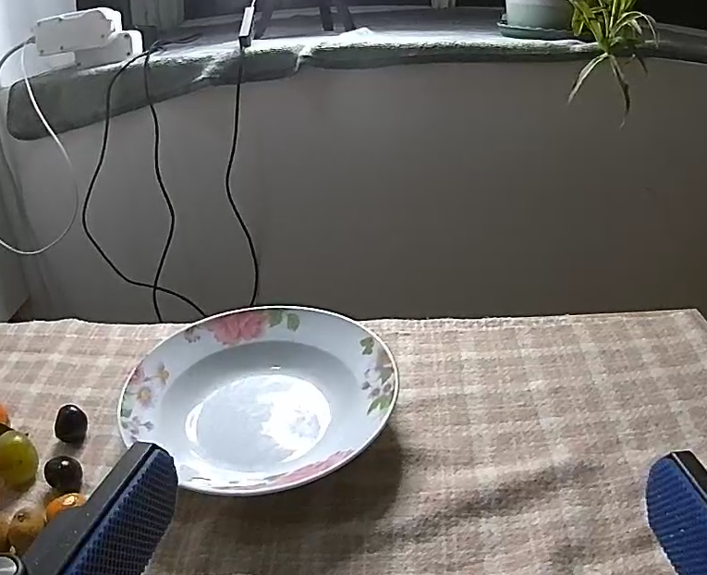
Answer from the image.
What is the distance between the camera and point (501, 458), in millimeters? ~329 mm
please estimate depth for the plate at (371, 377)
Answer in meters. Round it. ~0.37 m
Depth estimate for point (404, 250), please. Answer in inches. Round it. ~30 in
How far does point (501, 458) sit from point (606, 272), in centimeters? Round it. ~53 cm
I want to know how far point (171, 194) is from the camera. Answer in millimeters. ~713 mm
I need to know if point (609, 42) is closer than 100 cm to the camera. yes
